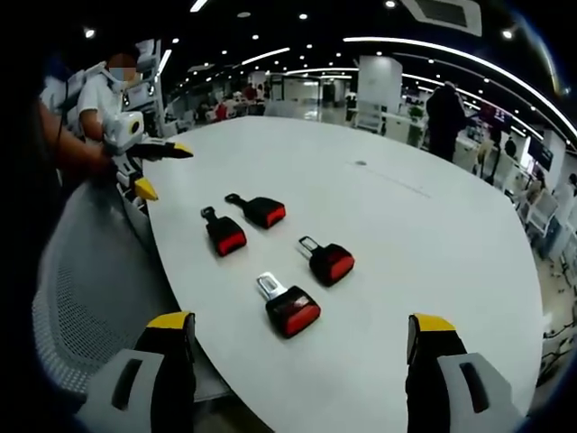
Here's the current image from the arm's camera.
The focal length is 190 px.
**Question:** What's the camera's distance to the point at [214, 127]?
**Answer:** It's roughly 132.1 centimetres from the lens.

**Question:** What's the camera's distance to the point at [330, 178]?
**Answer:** It's roughly 50.7 centimetres from the lens.

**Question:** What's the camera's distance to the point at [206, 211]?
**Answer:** It's roughly 38.7 centimetres from the lens.

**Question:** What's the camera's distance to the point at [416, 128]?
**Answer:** It's roughly 216.4 centimetres from the lens.

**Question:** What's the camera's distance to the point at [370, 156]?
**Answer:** It's roughly 67.2 centimetres from the lens.

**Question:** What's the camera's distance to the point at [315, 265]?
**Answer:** It's roughly 25.6 centimetres from the lens.

